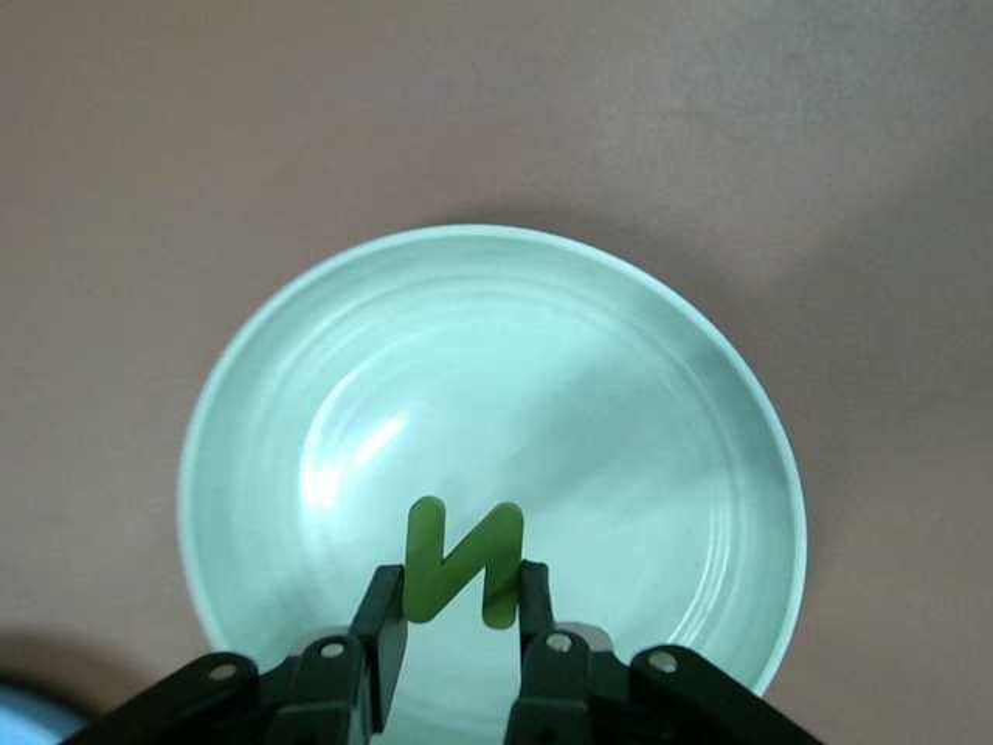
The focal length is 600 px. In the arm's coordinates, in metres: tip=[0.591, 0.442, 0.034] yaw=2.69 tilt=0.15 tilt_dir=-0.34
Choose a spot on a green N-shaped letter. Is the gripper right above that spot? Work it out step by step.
Green N-shaped letter: pixel (463, 564)
Going straight down, the gripper lands at: (460, 593)
Offset right in the image: about 0.004 m
Offset up in the image: about 0.015 m
Image right, in the arm's axes = (cos(yaw), sin(yaw)) = (cos(2.69), sin(2.69)) = (-0.900, 0.436)
Image up, in the arm's axes = (-sin(yaw), cos(yaw)) = (-0.436, -0.900)
Move = offset right * image right + offset up * image up = 0.004 * (-0.900, 0.436) + 0.015 * (-0.436, -0.900) = (-0.010, -0.012) m
Goal = tip + move = (0.591, 0.442) + (-0.010, -0.012) = (0.581, 0.430) m
Length of the move = sqrt((-0.010)^2 + (-0.012)^2) = 0.016 m
Lined up (within 0.02 m)? 0.016 < 0.02, so yes
